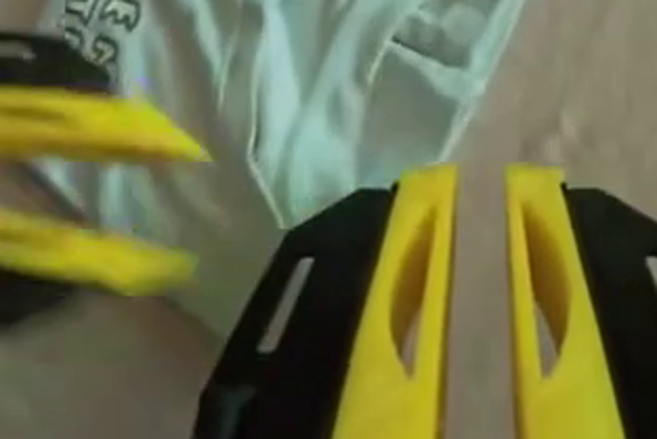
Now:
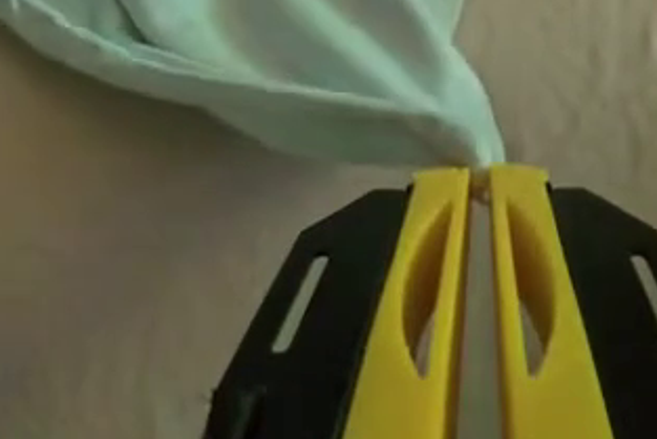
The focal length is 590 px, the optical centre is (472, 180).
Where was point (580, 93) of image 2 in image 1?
out of view
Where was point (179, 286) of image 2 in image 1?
out of view
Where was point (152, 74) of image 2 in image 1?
hidden
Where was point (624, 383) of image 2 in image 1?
on the gripper
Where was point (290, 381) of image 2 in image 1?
on the gripper
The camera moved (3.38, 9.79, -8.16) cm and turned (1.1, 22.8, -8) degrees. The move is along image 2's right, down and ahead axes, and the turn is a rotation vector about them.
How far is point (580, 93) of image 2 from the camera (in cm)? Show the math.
Same point in image 1: out of view, so can't triangulate
Depth by eye: about 28.4 cm
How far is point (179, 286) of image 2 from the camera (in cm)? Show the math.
Same point in image 1: out of view, so can't triangulate
Depth by eye: about 22.4 cm
